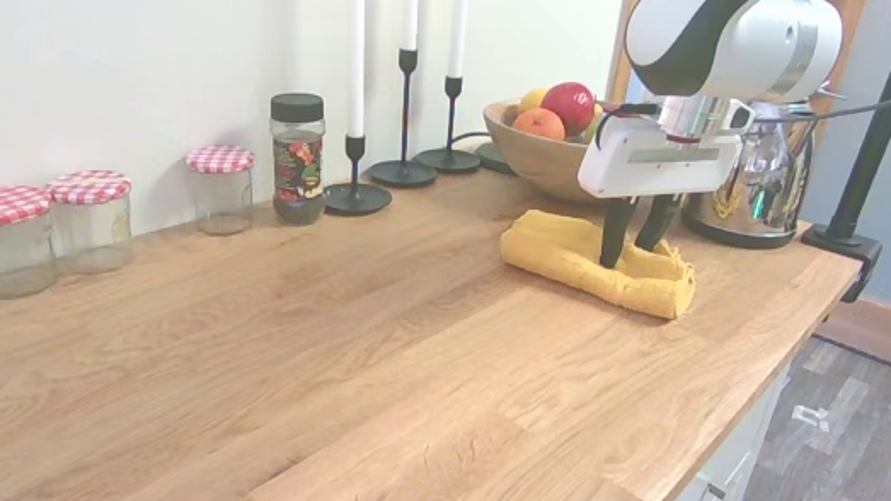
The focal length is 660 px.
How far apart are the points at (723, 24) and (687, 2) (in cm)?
3.2
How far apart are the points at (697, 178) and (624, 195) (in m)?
0.099
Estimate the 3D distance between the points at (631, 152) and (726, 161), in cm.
15.1
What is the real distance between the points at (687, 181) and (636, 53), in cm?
23.0
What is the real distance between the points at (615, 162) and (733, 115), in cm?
14.0
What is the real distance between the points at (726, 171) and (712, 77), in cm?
24.9
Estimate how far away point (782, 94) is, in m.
0.569
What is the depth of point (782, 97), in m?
0.575
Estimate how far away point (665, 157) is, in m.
0.699
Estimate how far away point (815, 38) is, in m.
0.537
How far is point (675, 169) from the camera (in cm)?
71.2
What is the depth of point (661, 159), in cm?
69.6
